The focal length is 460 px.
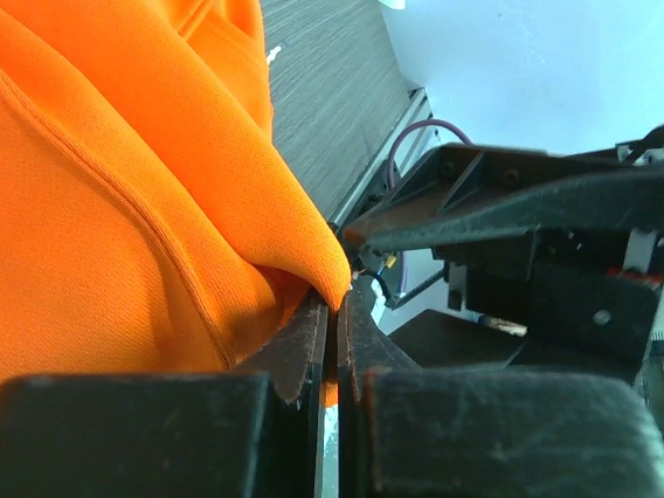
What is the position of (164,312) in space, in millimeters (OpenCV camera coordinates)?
(-44, 17, 120)

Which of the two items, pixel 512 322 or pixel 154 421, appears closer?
pixel 154 421

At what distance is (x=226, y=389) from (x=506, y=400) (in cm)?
2.0

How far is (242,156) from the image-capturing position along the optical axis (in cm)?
12.2

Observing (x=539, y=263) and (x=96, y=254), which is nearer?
(x=96, y=254)

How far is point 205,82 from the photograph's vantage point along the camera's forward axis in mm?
125

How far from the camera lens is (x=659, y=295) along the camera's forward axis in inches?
7.05

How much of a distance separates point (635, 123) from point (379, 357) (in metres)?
0.699

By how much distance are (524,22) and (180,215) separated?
0.632 metres

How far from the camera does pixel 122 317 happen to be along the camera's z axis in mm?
116

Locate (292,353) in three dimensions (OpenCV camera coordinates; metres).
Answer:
(-0.008, 0.020, 0.089)

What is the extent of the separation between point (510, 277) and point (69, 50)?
19.2cm

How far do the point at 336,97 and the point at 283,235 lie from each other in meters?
0.384

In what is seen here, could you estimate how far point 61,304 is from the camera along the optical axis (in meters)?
0.115

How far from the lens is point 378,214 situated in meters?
0.176

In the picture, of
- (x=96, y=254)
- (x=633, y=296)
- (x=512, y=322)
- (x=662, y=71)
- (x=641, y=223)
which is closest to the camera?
(x=96, y=254)

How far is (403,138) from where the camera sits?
61.2 centimetres

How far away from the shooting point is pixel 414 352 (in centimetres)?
20.4

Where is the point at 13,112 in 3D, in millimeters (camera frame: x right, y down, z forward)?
(-82, -35, 117)

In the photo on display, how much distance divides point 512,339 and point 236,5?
0.222m

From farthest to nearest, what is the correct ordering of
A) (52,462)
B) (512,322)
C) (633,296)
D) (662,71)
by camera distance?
(662,71), (512,322), (633,296), (52,462)

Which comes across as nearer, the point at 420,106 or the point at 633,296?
the point at 633,296

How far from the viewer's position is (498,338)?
0.700 feet
